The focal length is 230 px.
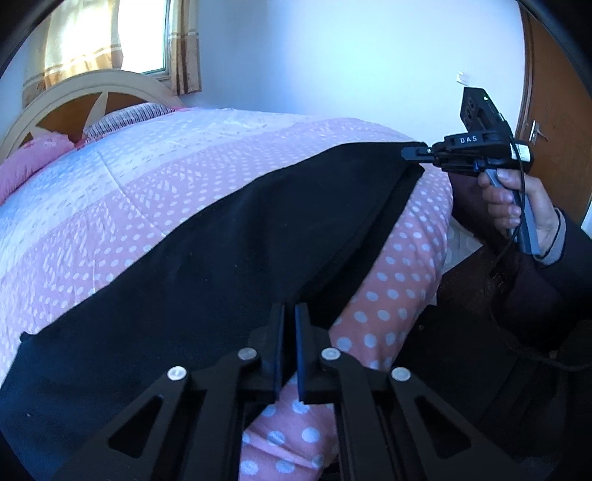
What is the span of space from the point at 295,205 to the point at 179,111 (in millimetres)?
1440

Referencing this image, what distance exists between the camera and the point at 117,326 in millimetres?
119

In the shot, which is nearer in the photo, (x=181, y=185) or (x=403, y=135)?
(x=181, y=185)

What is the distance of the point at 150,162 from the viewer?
381 millimetres

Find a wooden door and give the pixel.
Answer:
(555, 129)

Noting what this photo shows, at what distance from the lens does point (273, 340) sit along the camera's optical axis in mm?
88

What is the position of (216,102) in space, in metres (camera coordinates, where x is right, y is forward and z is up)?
(-0.683, 1.720, 1.436)

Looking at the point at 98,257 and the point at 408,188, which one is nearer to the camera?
the point at 98,257

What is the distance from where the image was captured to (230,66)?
5.206 feet

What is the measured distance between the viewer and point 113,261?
0.184 metres

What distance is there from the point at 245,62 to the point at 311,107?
91.5 centimetres

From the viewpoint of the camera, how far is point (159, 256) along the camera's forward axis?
0.559 feet

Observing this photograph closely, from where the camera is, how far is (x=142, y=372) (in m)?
0.101

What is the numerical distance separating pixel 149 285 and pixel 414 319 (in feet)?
0.721

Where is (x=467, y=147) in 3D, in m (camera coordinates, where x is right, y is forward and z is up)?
(0.186, 0.160, 0.111)

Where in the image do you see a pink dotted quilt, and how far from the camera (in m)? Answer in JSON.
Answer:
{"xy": [155, 192], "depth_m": 0.282}

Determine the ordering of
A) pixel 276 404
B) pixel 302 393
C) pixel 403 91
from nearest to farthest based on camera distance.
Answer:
1. pixel 302 393
2. pixel 276 404
3. pixel 403 91

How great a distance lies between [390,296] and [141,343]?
18.6cm

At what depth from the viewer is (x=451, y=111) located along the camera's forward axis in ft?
2.896
